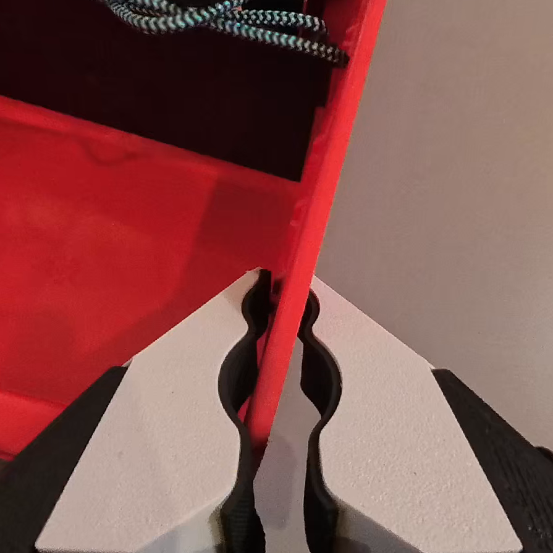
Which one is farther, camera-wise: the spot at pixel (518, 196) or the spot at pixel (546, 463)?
The spot at pixel (518, 196) sits farther back.

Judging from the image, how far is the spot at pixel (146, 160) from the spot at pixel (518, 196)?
Just about 176 millimeters.

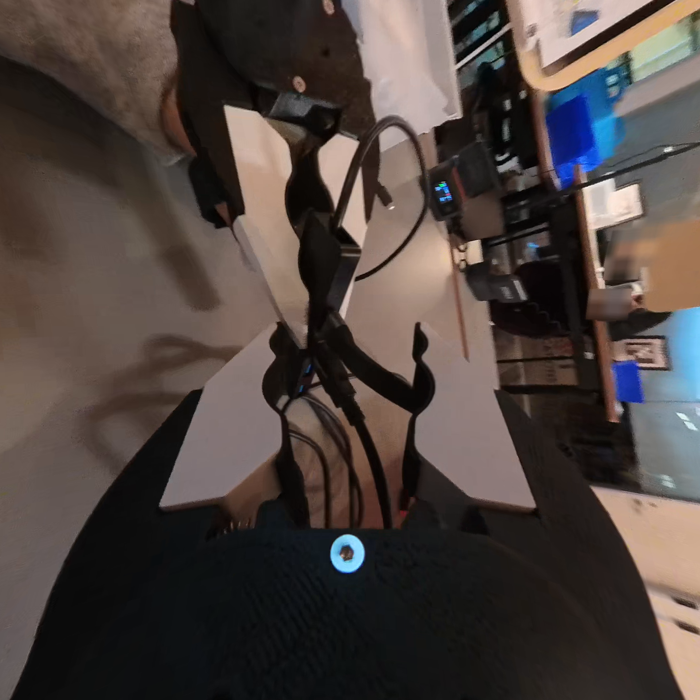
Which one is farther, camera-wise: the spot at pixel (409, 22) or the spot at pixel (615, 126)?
The spot at pixel (615, 126) sits farther back.

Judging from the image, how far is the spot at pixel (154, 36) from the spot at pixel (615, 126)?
Just about 2604 millimeters.

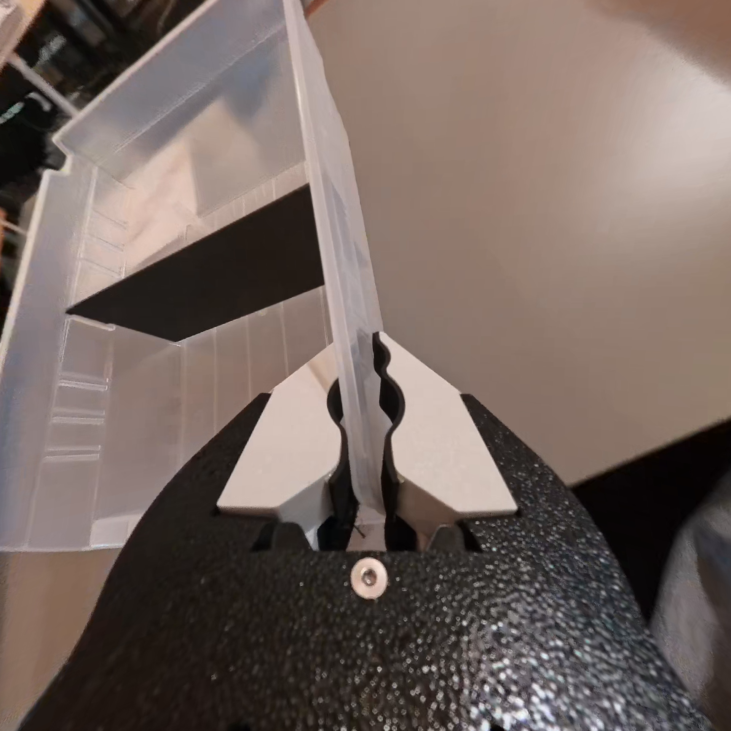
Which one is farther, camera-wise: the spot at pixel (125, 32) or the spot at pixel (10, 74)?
The spot at pixel (125, 32) sits farther back.

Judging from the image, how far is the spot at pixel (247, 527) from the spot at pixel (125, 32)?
Just about 2232 millimeters.

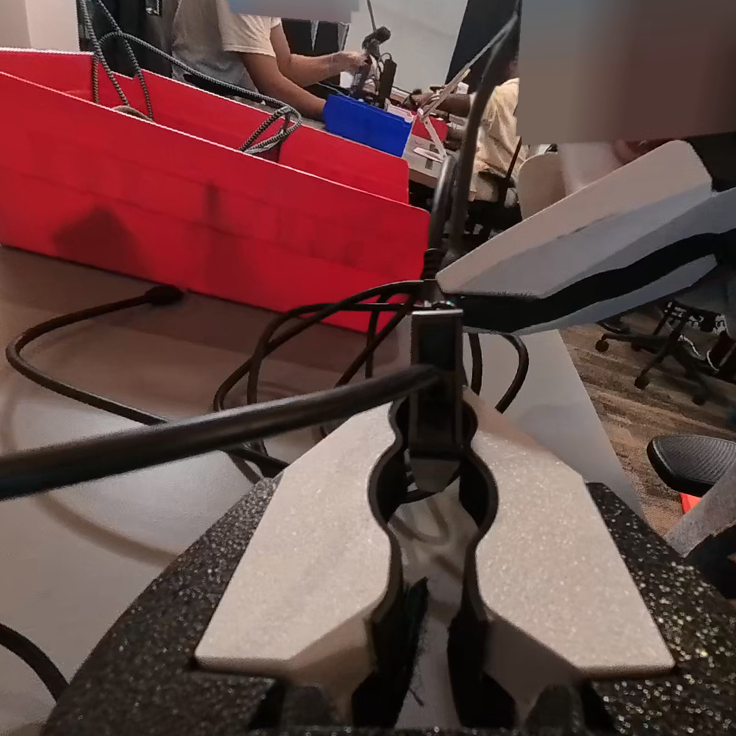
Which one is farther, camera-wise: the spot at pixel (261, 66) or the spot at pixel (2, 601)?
The spot at pixel (261, 66) sits farther back.

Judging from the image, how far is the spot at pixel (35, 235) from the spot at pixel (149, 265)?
Just about 67 millimeters.

